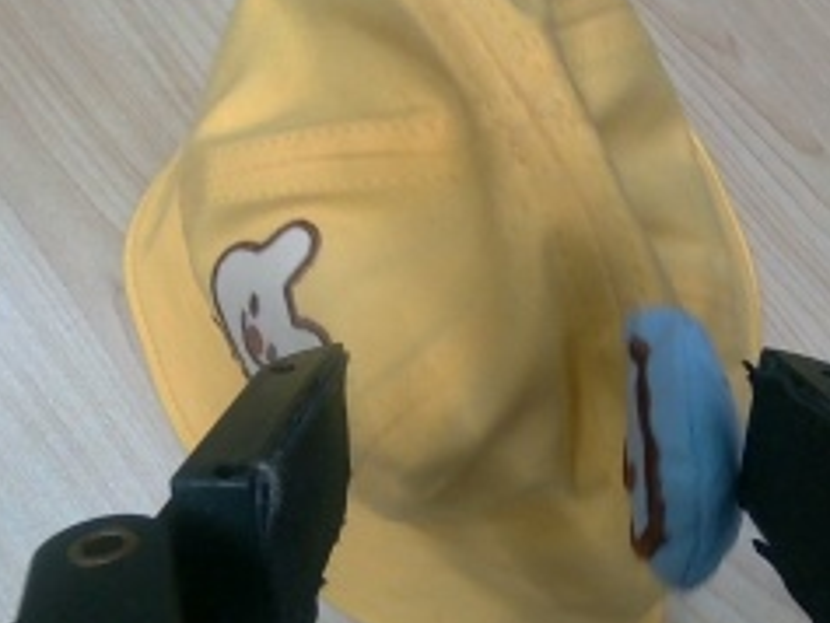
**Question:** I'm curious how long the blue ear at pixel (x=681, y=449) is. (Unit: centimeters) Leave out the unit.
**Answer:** 3.6

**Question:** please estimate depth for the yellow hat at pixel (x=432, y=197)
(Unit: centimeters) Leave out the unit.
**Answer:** 15.3

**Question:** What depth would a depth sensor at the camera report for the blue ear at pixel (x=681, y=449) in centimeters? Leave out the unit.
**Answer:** 9.4

